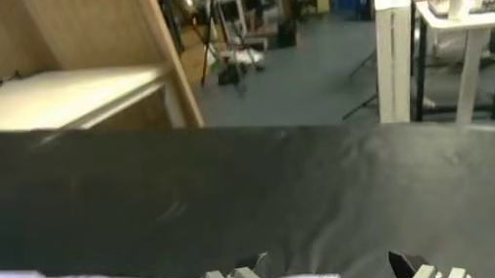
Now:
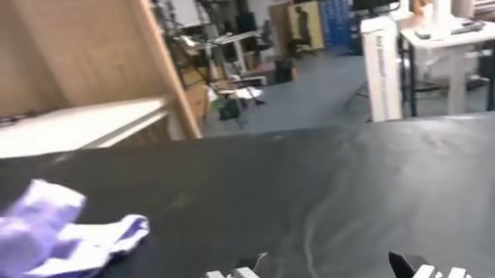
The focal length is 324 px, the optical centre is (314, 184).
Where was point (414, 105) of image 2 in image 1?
[421, 82]
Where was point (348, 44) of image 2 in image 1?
[356, 8]
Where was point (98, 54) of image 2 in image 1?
[89, 13]
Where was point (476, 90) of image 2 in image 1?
[487, 68]
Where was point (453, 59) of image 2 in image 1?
[468, 39]
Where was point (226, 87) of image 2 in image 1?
[226, 49]
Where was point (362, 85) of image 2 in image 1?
[369, 56]
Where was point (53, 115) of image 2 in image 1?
[41, 78]
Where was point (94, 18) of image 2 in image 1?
out of view
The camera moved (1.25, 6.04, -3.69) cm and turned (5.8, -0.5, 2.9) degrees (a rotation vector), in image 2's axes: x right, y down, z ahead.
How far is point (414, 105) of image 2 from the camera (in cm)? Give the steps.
Match in image 1: (421, 82)
Lens distortion: small
With the camera's turn undone = (421, 82) rotated by (-5.8, 0.5, -2.9) degrees = (417, 112)
Parallax in y = 112 - 105 = 7 px, too small to triangulate
Depth: about 229.1 cm
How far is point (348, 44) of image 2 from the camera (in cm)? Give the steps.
Match in image 1: (356, 8)
Lens distortion: small
With the camera's turn undone = (356, 8) rotated by (-5.8, 0.5, -2.9) degrees = (349, 46)
Parallax in y = 46 - 44 = 2 px, too small to triangulate
Depth: about 673.8 cm
